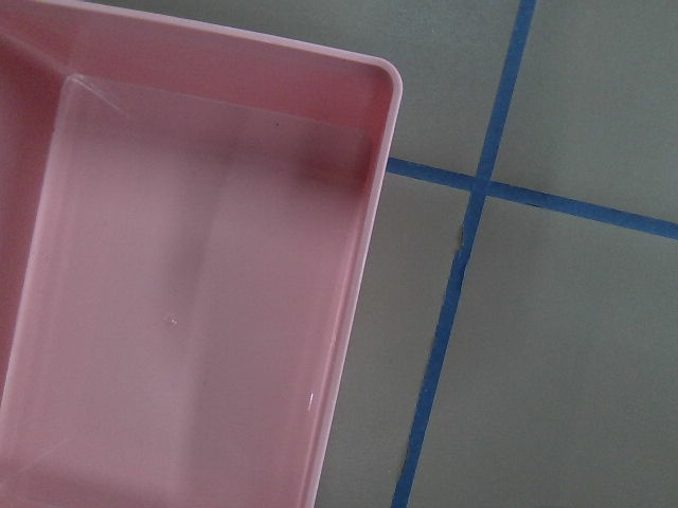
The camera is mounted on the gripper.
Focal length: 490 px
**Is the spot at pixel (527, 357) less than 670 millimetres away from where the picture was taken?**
Yes

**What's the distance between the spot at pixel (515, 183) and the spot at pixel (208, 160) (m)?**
0.208 metres

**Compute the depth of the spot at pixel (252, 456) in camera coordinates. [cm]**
33.9 centimetres

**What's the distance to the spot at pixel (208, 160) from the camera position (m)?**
0.336 metres

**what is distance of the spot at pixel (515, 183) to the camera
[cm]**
32.6 centimetres

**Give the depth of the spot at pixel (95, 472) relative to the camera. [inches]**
13.6 inches

